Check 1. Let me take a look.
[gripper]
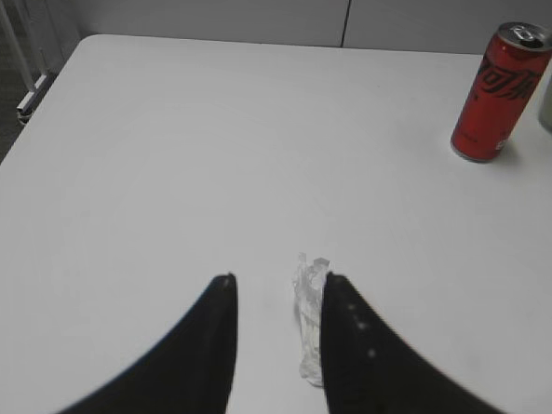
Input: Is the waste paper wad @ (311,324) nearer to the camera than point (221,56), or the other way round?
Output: the waste paper wad @ (311,324)
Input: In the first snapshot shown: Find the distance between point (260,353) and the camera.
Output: 363 mm
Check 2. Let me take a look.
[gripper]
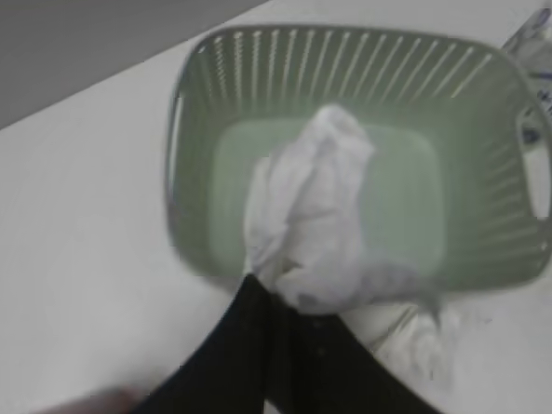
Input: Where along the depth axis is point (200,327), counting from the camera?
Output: 295 mm
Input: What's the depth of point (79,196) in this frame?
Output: 311 mm
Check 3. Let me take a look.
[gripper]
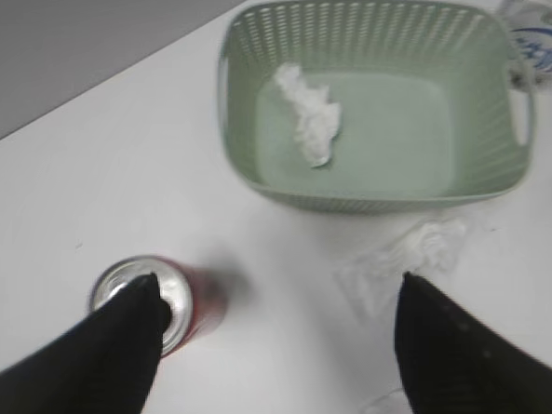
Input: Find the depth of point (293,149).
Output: 410 mm
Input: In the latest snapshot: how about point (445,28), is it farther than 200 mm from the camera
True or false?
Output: true
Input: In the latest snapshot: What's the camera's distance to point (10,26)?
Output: 308 mm
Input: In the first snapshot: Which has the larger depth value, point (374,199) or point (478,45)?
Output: point (478,45)
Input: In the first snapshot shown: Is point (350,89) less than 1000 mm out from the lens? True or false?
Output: true
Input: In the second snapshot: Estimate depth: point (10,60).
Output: 281 mm
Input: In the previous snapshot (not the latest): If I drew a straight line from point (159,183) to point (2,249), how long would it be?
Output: 106 mm
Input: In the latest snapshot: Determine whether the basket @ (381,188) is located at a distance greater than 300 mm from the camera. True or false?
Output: true
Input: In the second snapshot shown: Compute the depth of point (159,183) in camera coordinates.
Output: 320 mm
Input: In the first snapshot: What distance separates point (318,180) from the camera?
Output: 493 mm
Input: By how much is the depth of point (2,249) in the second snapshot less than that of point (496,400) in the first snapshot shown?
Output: 58 mm
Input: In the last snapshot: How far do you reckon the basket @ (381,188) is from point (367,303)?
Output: 100 mm
